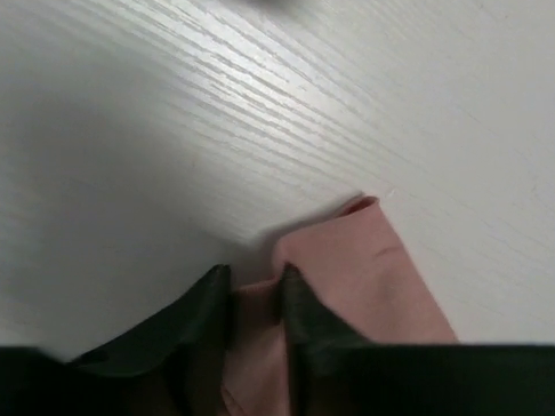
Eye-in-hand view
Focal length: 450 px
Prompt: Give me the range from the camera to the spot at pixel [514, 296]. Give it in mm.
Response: 191 millimeters.

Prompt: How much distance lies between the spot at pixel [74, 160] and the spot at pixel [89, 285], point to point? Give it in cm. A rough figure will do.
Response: 4 centimeters.

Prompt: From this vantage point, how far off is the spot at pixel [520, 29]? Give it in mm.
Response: 157 millimeters.

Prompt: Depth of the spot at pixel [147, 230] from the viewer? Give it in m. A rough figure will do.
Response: 0.14 meters.

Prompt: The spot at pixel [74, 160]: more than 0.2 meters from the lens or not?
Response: No.

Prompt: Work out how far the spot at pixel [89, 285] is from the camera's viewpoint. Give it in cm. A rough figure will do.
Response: 14 centimeters.

